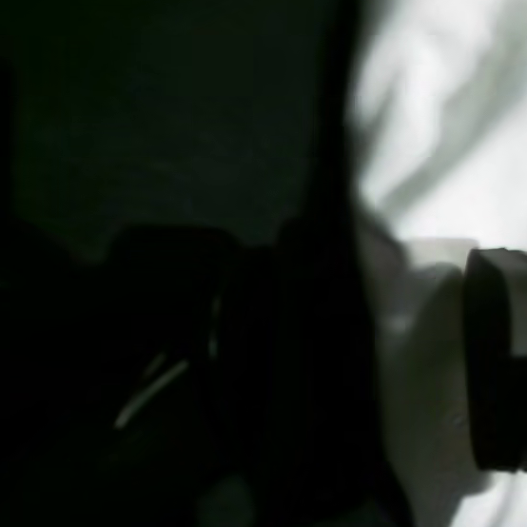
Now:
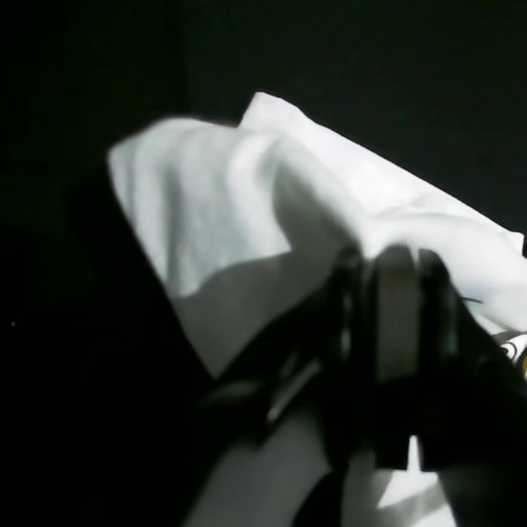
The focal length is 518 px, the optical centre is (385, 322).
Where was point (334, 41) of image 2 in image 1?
out of view
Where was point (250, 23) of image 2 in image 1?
out of view
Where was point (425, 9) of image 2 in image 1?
out of view
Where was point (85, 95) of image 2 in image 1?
out of view
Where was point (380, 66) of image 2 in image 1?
out of view
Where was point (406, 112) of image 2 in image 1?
out of view
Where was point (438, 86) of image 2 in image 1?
out of view
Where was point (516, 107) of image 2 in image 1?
out of view
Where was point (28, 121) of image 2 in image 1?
out of view
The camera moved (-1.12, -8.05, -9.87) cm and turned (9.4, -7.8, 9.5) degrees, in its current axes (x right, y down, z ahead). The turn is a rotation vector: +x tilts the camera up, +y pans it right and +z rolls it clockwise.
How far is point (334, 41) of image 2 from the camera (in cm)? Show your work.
Match in image 1: out of view, so can't triangulate
Estimated depth ≈ 29.5 cm
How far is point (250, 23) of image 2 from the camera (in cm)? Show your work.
Match in image 1: out of view, so can't triangulate
Estimated depth ≈ 28.3 cm
